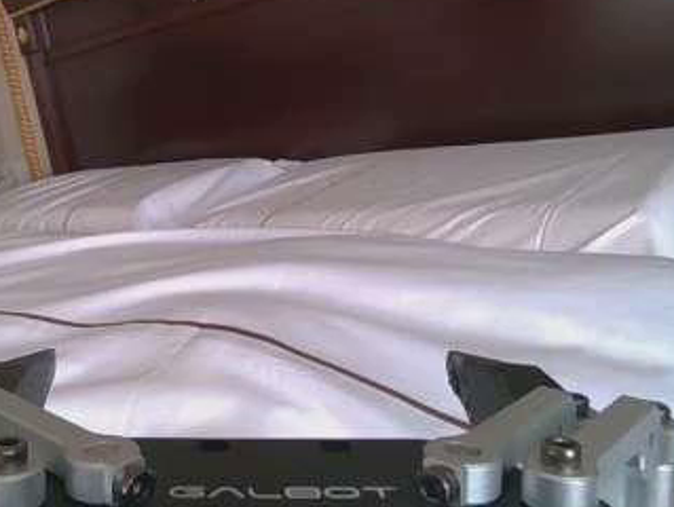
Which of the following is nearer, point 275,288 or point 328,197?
point 275,288

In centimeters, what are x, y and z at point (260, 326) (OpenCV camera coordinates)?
(-4.9, 4.6, 53.3)

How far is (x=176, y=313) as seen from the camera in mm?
590

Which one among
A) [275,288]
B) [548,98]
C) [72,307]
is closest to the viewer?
[275,288]

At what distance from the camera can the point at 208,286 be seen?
0.632 m

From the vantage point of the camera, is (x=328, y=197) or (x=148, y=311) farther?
(x=328, y=197)

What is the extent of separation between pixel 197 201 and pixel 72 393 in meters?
0.833

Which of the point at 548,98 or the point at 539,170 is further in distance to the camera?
the point at 548,98

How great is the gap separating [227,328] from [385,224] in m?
0.376

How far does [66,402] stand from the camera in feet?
1.841

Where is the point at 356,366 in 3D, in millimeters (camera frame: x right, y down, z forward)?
(9, 63, 483)

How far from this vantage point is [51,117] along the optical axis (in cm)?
207.2

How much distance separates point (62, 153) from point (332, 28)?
1.007 m

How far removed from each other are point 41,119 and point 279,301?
68.48 inches

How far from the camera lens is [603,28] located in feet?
3.670

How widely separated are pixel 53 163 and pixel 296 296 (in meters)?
1.728

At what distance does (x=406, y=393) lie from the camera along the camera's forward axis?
45.7 cm

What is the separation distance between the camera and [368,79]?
1390 millimetres

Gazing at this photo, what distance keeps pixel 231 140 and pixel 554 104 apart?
0.695 metres

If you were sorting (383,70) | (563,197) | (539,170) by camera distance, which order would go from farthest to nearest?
(383,70)
(539,170)
(563,197)

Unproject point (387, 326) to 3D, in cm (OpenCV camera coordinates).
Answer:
(2.9, 4.3, 51.8)

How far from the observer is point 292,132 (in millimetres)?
1541

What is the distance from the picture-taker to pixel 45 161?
2.226m
